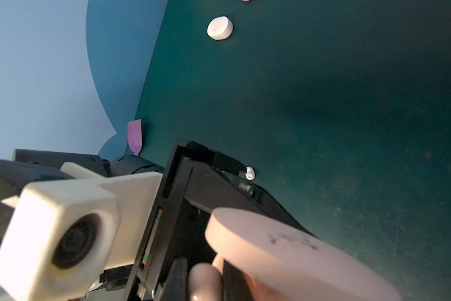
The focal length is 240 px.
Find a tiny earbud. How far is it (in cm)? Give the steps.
Position in the image: (204, 300)
Edge pixels: (188, 295), (221, 295)
Apparent size = 221 - 188 = 33 px
True size: about 1.0 cm
Distance = focal length * true size / apparent size = 240 * 1.0 / 33 = 7.3 cm
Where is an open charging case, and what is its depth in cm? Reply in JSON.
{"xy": [297, 261], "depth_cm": 6.6}
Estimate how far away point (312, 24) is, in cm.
40.3
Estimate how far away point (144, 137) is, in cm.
68.3
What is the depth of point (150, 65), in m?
0.739
